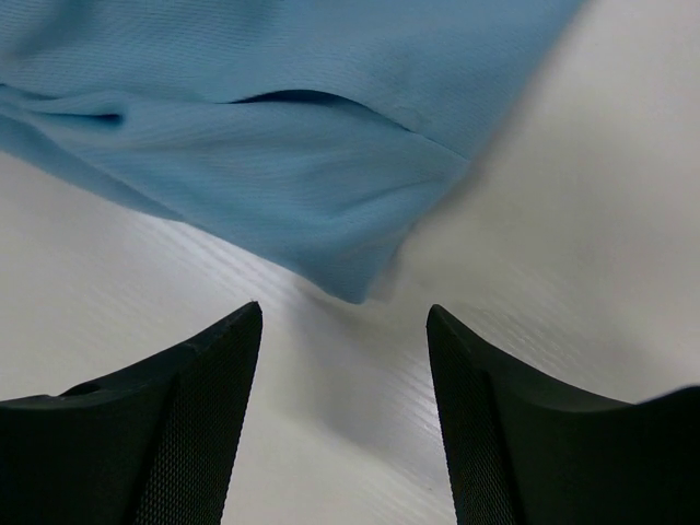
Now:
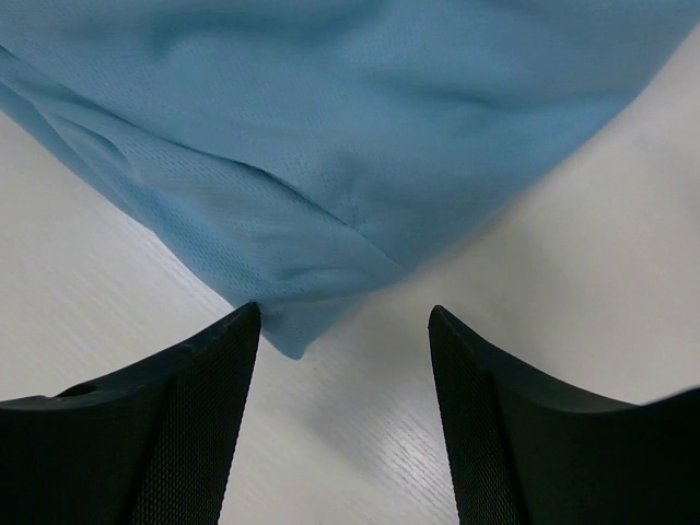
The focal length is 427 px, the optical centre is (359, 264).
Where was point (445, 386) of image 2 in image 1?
on the gripper
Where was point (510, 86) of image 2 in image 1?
out of view
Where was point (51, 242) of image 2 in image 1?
out of view
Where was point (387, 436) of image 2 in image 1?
hidden
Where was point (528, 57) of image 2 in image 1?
out of view
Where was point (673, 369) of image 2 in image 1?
[542, 207]
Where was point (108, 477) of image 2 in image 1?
on the gripper
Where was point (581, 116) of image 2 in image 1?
out of view
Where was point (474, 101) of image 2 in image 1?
out of view
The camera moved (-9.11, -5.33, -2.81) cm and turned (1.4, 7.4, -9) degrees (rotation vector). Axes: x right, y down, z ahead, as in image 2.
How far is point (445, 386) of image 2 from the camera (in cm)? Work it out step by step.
In image 1: it moves with the camera, so can't triangulate
Estimated depth ≈ 12.0 cm
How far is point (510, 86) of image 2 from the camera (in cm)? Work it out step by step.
In image 1: out of view, so can't triangulate
Estimated depth ≈ 14.0 cm
